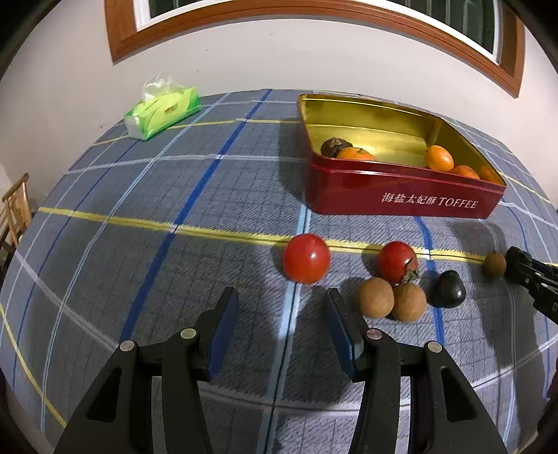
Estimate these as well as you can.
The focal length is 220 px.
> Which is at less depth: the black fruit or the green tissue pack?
the black fruit
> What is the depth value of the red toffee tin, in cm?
15.0cm
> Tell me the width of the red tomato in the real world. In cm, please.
2.9cm
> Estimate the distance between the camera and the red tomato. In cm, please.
11.8cm
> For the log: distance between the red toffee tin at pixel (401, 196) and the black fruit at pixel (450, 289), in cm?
8.2cm
